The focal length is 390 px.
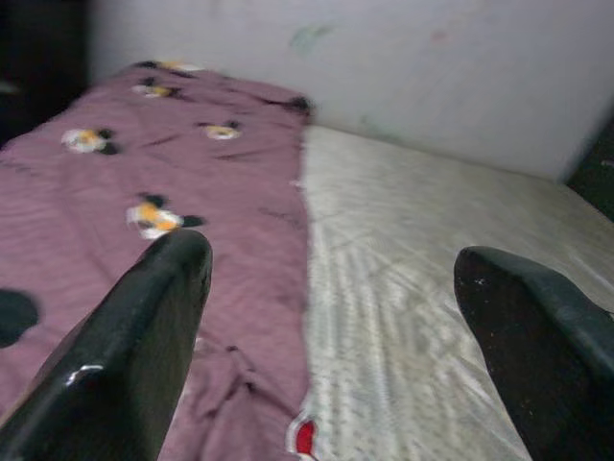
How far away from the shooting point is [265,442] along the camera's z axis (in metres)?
0.402

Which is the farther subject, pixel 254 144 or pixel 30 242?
pixel 254 144

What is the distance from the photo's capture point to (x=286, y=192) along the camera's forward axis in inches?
34.49

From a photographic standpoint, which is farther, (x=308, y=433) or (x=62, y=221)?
(x=62, y=221)

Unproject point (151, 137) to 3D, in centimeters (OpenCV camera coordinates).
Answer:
(-38.5, -22.2, 93.8)

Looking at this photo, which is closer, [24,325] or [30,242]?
[24,325]

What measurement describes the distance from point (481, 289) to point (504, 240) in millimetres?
1045

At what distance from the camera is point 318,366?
0.546m

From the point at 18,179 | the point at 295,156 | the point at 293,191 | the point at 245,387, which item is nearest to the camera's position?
the point at 245,387

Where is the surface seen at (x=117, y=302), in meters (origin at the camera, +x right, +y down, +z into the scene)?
(-0.033, 0.012, 0.065)

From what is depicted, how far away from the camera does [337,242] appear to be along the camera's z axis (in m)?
0.815

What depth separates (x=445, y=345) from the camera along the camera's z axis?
64.5 cm

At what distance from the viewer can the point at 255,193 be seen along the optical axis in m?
0.847

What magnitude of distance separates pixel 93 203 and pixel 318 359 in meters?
0.480

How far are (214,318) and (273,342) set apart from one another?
9.0 centimetres

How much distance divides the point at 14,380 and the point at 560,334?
0.513m

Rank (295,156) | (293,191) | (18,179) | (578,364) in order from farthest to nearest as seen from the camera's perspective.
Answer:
(295,156), (293,191), (18,179), (578,364)

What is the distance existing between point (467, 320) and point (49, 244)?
25.62 inches

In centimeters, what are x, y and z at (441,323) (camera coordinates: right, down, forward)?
(23.3, 16.5, 68.8)

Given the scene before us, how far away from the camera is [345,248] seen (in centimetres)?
80.6

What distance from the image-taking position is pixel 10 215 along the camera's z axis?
61.4 centimetres

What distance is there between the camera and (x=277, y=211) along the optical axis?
2.658 ft
